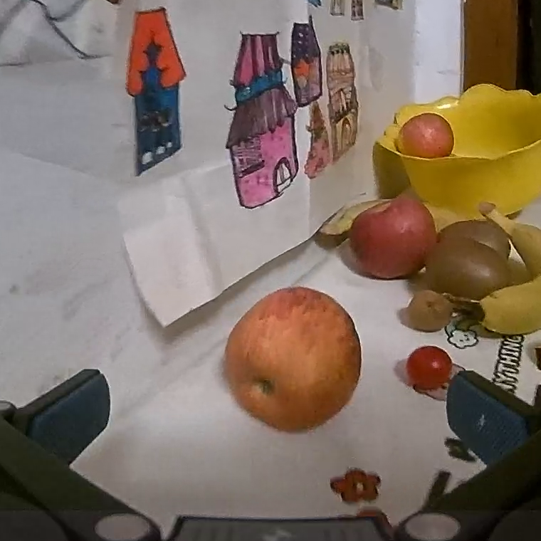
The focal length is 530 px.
**Which would take less wrapping paper to cover completely, the cherry tomato located at (431, 366) or the red apple located at (391, 238)?**
the cherry tomato

**Would the banana have to move leftward in the picture to reach its centre?**
yes

**Which has fewer pixel columns between it and the image's right edge: the large orange-red apple located at (293, 359) or the red apple located at (391, 238)?**
the red apple

**Compared with panning left, does panning the camera right carry more or less chance of the banana blocking the middle of the view?**
more

**Would panning the wrist camera slightly left bring the cherry tomato located at (431, 366) nearer the image centre?**
no

**After turning this image 90 degrees to the right, is the red apple located at (391, 238) in the top or bottom half?**
bottom

